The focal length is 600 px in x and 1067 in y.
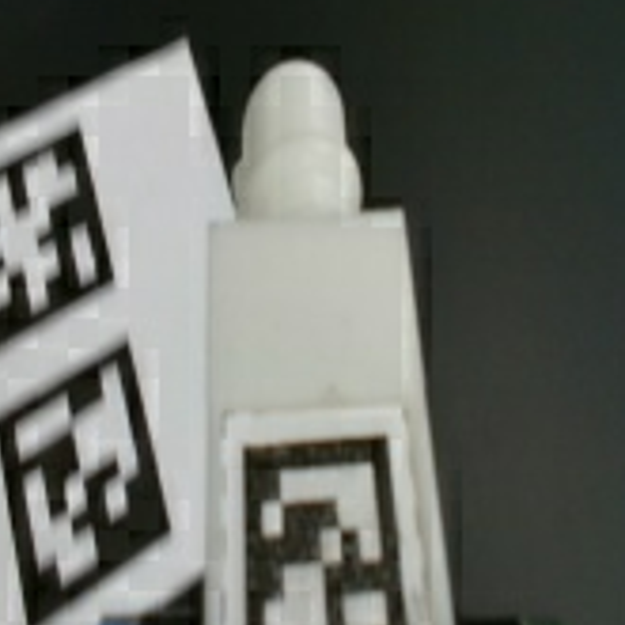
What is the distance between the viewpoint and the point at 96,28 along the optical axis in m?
0.260

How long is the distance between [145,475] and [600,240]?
0.633 feet

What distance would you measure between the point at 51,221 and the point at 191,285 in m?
0.057

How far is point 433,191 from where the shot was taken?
256mm

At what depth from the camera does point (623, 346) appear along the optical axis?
245mm

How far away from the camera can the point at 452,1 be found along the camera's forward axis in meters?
0.289

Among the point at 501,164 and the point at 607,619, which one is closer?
the point at 607,619

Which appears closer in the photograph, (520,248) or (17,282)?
(17,282)

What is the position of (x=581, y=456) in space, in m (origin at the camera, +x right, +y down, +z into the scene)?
(0.101, 0.030, 0.229)

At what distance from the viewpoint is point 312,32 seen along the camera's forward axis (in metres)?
0.273

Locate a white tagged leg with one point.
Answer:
(320, 418)

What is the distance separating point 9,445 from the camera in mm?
203

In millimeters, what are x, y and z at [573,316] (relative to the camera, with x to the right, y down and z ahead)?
(105, 1, 246)

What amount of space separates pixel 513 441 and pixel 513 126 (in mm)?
86

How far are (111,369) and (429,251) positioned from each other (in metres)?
0.128

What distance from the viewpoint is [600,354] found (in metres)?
0.243

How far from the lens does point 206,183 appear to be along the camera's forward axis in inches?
9.56

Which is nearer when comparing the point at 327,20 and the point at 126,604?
the point at 126,604

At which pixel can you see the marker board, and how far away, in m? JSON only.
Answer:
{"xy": [9, 342], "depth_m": 0.213}
